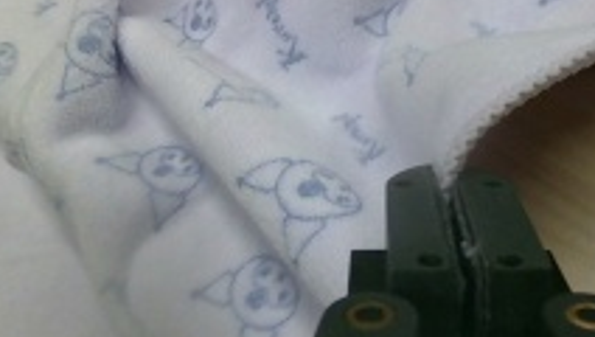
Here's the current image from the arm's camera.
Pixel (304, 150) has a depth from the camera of 5.7 in.
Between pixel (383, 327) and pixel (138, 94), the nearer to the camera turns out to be pixel (383, 327).
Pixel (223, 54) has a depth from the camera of 7.2 in.
